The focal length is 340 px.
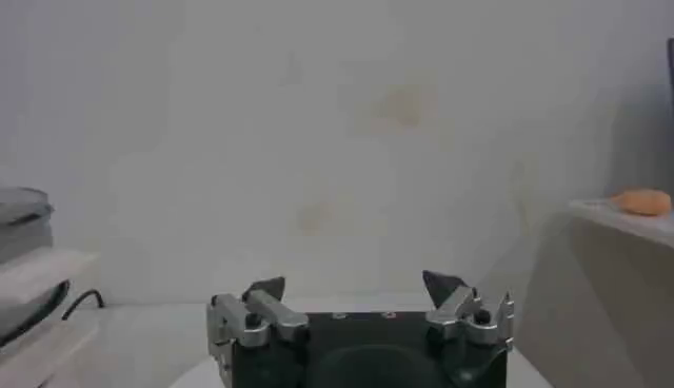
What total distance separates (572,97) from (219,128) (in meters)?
0.59

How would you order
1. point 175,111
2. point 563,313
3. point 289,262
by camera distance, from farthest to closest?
point 563,313 → point 289,262 → point 175,111

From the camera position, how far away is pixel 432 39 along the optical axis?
0.54 m

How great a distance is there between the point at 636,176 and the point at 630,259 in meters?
0.16

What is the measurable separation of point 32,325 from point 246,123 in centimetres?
36.9

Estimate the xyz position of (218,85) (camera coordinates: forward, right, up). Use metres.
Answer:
(0.527, -0.187, 0.174)

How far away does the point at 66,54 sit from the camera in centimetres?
50.2

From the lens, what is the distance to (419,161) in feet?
1.89

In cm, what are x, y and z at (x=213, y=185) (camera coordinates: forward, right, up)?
(55.6, -20.5, 2.3)

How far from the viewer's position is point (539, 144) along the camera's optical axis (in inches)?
23.08

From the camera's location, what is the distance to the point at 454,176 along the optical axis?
0.59 m

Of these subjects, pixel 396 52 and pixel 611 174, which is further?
pixel 611 174

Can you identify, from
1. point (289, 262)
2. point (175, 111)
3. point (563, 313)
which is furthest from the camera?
point (563, 313)

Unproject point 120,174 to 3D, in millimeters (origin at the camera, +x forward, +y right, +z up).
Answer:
(541, -348, 39)

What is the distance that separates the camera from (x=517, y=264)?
0.63m

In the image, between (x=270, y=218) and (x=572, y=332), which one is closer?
(x=270, y=218)

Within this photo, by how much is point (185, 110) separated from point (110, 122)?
118 mm

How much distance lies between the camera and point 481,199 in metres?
0.60

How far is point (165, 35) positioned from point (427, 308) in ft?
1.92

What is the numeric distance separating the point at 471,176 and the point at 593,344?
43.2cm

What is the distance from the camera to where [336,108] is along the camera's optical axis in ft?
1.80

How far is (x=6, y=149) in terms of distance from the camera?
521 mm

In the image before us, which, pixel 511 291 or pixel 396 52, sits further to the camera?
pixel 511 291
